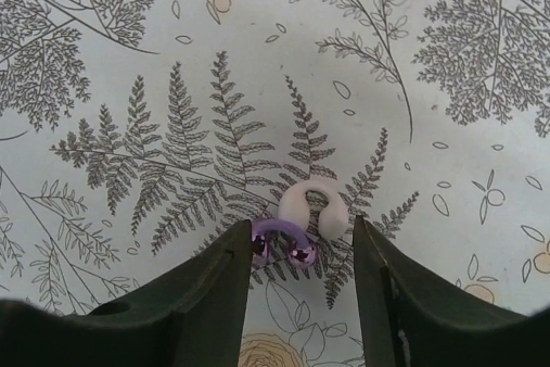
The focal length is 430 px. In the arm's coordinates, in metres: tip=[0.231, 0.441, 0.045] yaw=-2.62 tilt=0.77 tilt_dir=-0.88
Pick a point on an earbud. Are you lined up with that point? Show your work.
Earbud: pixel (295, 210)
Going straight down, the gripper lands at: (308, 222)
Offset right in the picture ≈ -0.004 m
Offset up in the picture ≈ 0.005 m
Picture right, in the arm's axes = (cos(yaw), sin(yaw)) = (cos(-2.62), sin(-2.62)) = (-0.867, -0.498)
Picture up, in the arm's axes = (-sin(yaw), cos(yaw)) = (0.498, -0.867)
Move = offset right × picture right + offset up × picture up = -0.004 × (-0.867, -0.498) + 0.005 × (0.498, -0.867) = (0.006, -0.002) m
New position = tip + move = (0.231, 0.441) + (0.006, -0.002) = (0.237, 0.439) m
Length of the move = √(0.006² + (-0.002)²) = 0.006 m
Lined up (within 0.02 m)? 0.006 < 0.02, so yes
